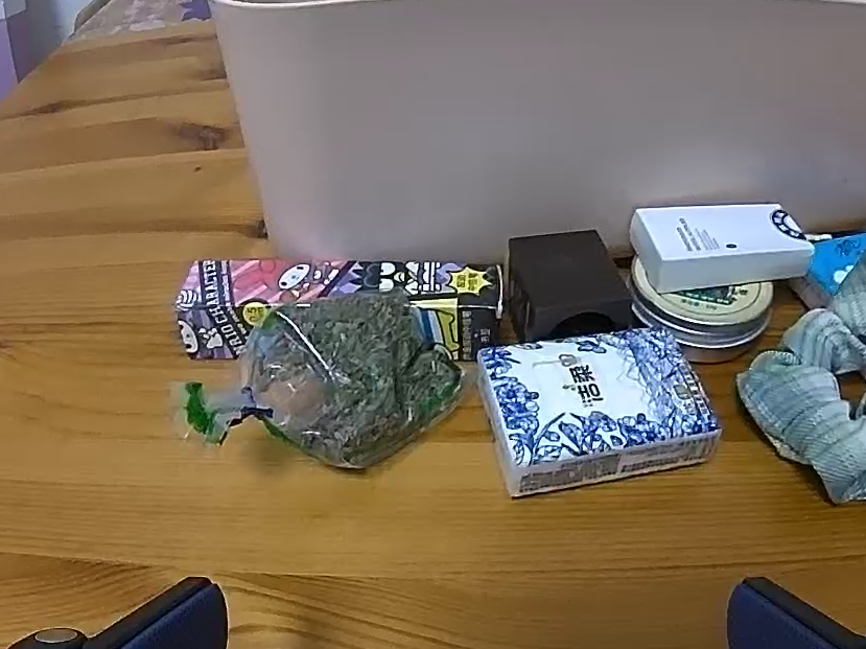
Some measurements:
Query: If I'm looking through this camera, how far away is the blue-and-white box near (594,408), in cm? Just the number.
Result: 22.3
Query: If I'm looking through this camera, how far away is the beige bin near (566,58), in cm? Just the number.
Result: 21.9
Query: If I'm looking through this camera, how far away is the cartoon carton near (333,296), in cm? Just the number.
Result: 24.5
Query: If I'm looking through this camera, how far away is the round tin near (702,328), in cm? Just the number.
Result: 25.4
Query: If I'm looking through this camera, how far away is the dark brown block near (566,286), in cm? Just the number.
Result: 24.8
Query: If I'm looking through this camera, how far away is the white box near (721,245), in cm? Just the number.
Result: 25.6
